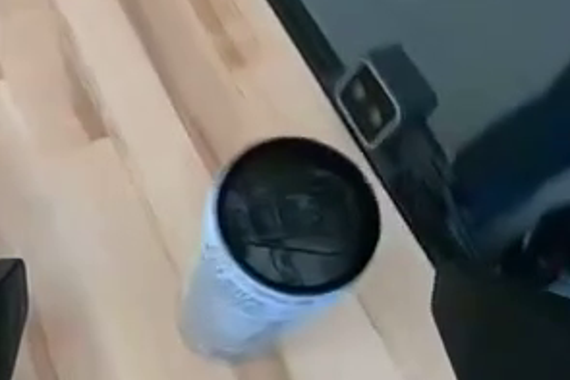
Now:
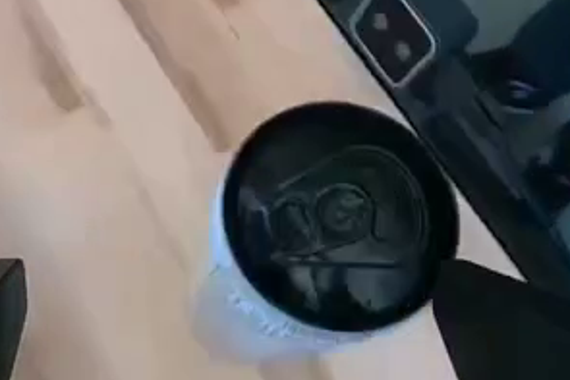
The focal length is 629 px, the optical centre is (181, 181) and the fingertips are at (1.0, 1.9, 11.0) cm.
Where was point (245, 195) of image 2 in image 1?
[231, 197]
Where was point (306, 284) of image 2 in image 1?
[270, 260]
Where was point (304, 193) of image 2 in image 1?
[273, 199]
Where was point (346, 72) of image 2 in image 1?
[328, 129]
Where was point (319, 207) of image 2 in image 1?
[283, 209]
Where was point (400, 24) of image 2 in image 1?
[374, 95]
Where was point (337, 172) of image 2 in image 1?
[298, 186]
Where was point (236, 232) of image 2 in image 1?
[223, 221]
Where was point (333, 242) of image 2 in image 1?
[292, 233]
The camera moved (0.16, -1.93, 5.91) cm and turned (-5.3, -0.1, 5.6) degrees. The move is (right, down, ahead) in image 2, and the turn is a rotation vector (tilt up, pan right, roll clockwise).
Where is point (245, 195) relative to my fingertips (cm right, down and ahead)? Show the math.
Match in image 1: (231, 197)
Lens distortion: small
Corrected for the turn = (231, 197) rotated by (5.3, 0.1, -5.6) degrees = (231, 134)
Disparity in y = 134 - 195 = -61 px
Pixels from centre = 134 - 181 = -47 px
Depth = (focal length · move down - pixels from centre · move ahead) / disparity = (629 · (-1.93) - (-47) · 5.91) / (-61) = (-1213.97 - (-277.77)) / (-61) = -936.2 / (-61) = 15.3 cm
Right of the camera = (x - centre x) · depth / focal length = (245 - 181) · 15.3 / 629 = 1.6 cm
Down from the camera = (y - centre y) · depth / focal length = (195 - 181) · 15.3 / 629 = 0.3 cm
Offset = (right, down, depth) - fingertips = (1.6, 0.3, 15.3) - (1.0, 1.9, 11.0) = (0.6, -1.6, 4.3) cm
Would closing now pinch that exact spot? no
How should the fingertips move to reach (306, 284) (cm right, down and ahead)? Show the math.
Match in image 1: (270, 260)
Lens distortion: small
Corrected for the turn = (270, 260) rotated by (5.3, 0.1, -5.6) degrees = (275, 192)
Disparity in y = 192 - 284 = -92 px
Pixels from centre = 192 - 181 = 11 px
Depth = (focal length · move down - pixels from centre · move ahead) / disparity = (629 · (-1.93) - 11 · 5.91) / (-92) = (-1213.97 - 65.01) / (-92) = -1278.98 / (-92) = 13.9 cm
Right of the camera = (x - centre x) · depth / focal length = (306 - 181) · 13.9 / 629 = 2.8 cm
Down from the camera = (y - centre y) · depth / focal length = (284 - 181) · 13.9 / 629 = 2.3 cm
Offset = (right, down, depth) - fingertips = (2.8, 2.3, 13.9) - (1.0, 1.9, 11.0) = (1.8, 0.4, 2.9) cm
Would closing now pinch that exact spot? no
